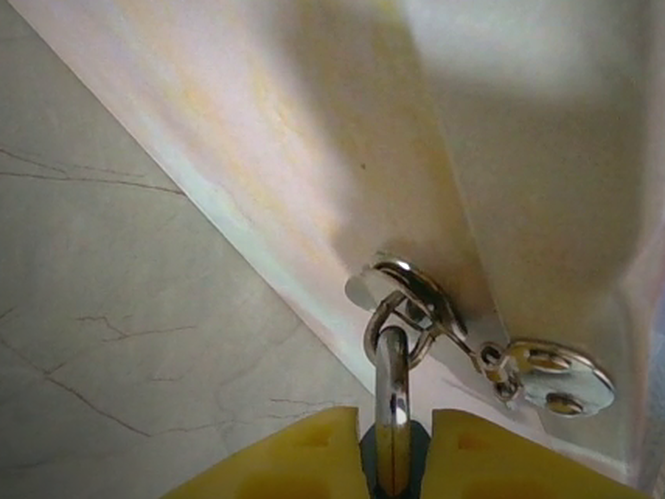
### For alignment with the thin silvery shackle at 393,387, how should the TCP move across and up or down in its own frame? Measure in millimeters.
0 mm to the left, then 16 mm up

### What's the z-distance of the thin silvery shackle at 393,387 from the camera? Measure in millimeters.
about 82 mm

